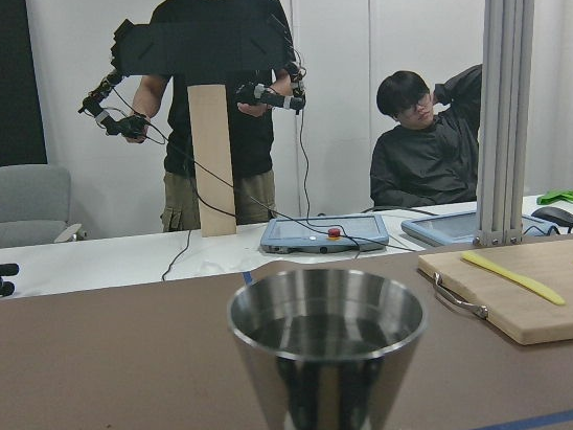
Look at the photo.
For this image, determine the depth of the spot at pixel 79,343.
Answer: 20.5 in.
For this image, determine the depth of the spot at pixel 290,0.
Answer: 97.2 in.
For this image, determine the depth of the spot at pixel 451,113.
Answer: 82.5 in.
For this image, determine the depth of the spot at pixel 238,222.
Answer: 66.8 in.
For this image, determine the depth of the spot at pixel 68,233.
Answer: 77.5 in.
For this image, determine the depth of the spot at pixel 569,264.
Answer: 24.6 in.
